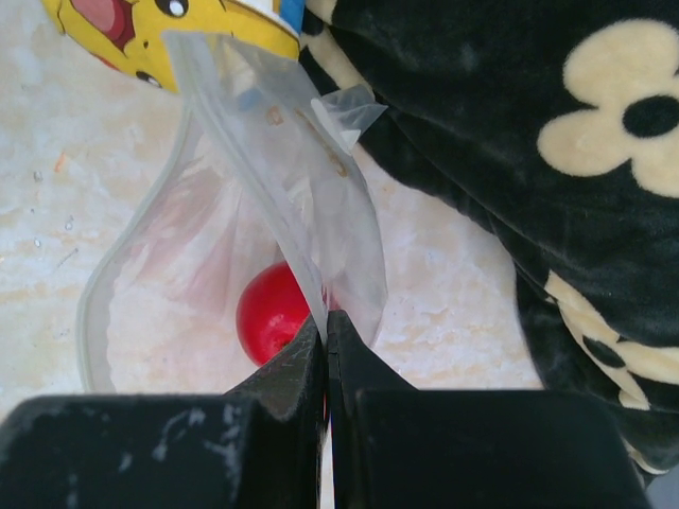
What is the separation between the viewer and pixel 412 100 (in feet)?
0.970

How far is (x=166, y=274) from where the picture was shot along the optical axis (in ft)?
1.055

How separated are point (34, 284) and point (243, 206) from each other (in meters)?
0.160

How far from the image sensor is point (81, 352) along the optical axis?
30.5cm

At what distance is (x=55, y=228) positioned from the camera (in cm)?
29.8

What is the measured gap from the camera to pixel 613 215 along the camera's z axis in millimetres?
248

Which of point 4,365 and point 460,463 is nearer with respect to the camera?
point 460,463

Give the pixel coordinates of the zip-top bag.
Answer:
(319, 191)

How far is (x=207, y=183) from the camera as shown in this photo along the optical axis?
0.320 m

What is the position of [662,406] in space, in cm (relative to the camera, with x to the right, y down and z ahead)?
(24.6, 11.3, 31.3)

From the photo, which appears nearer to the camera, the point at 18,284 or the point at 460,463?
the point at 460,463

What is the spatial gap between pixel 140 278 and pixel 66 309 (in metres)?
0.055

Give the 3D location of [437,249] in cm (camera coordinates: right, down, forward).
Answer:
(8.9, -0.7, 37.9)

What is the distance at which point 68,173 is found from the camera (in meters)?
0.298

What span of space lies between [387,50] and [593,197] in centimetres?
16.5

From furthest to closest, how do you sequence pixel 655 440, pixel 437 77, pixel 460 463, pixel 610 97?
1. pixel 655 440
2. pixel 437 77
3. pixel 610 97
4. pixel 460 463

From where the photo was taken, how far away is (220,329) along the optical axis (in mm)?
333
